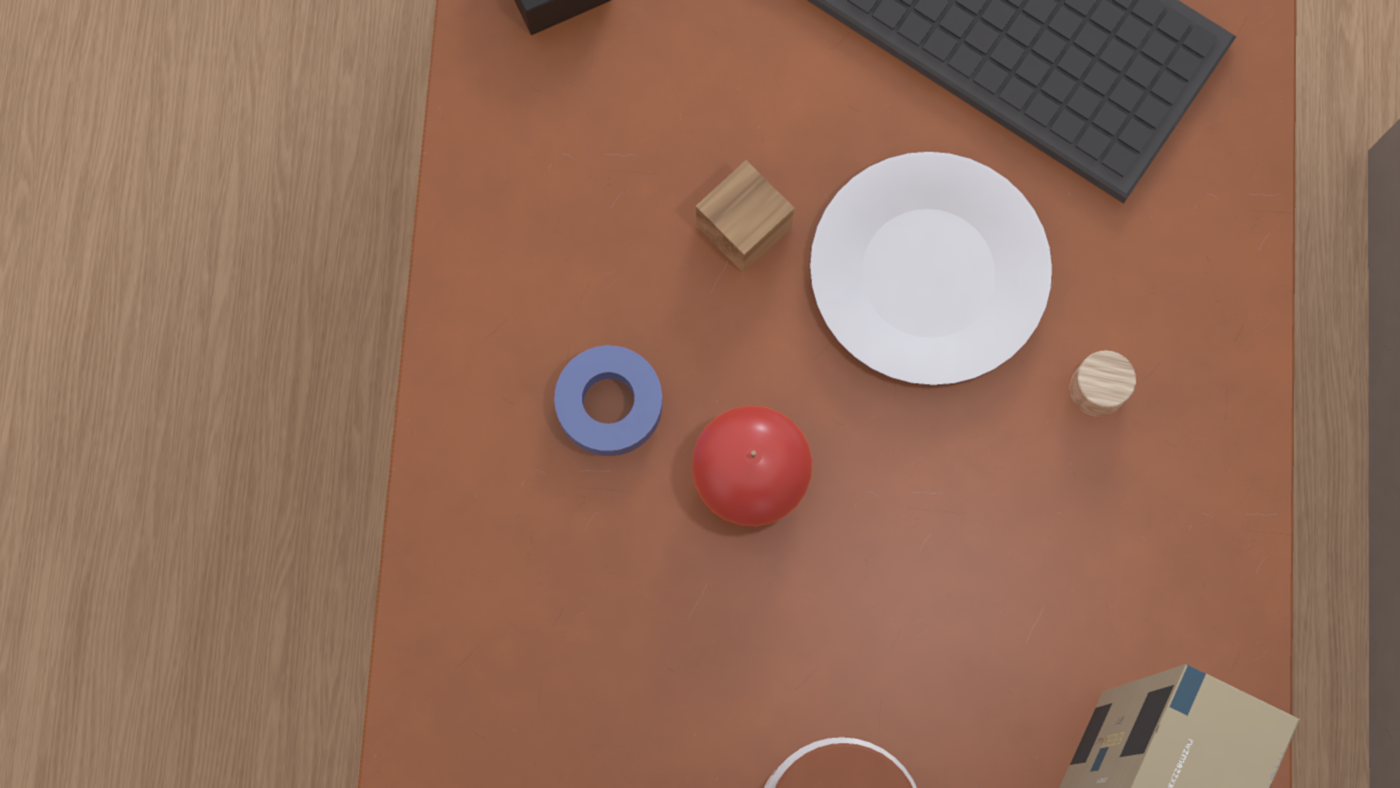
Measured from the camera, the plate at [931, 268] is 1.25 m away.
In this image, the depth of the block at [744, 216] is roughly 1.22 m.
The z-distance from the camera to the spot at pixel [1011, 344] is 1.23 m.
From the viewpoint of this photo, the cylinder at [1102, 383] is 1.21 m away.
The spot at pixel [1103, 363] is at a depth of 1.21 m.
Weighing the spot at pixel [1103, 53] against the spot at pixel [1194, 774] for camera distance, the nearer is the spot at pixel [1194, 774].
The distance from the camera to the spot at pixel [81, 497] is 1.90 m.
